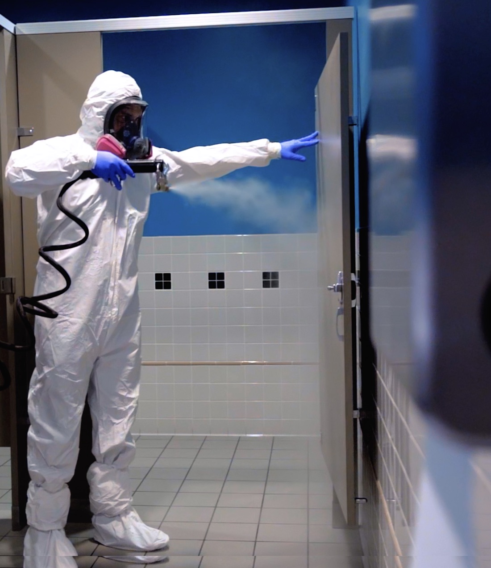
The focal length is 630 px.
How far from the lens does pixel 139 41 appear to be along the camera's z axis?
9.93ft

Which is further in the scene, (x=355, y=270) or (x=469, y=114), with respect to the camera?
(x=355, y=270)

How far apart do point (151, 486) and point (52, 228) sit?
1.30 m

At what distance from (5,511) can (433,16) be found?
2887mm

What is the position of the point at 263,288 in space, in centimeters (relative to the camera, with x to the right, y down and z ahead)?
(9, 2, 333)

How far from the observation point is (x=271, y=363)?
3.31m

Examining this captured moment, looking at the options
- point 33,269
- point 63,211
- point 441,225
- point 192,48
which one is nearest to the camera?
point 441,225

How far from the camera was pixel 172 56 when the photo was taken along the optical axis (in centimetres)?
307

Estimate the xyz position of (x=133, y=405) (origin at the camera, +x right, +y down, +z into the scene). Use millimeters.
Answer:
(-423, 458, 2400)

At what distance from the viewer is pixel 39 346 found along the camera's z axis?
2.28 meters

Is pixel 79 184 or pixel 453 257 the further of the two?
pixel 79 184

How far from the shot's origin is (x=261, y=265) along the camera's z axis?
333 cm

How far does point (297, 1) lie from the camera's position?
3.33 metres

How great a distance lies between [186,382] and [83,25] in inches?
72.3

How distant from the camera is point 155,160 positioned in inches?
88.7

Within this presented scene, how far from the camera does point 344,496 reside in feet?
6.95

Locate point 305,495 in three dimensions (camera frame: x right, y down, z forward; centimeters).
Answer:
(26, 91, 273)

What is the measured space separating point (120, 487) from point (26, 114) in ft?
4.95

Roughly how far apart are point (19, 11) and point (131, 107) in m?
1.56

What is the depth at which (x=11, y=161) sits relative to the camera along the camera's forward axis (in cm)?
218

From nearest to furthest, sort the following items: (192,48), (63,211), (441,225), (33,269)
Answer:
(441,225) → (63,211) → (33,269) → (192,48)

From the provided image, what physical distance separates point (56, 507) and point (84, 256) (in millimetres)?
893

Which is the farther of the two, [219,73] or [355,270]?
[219,73]
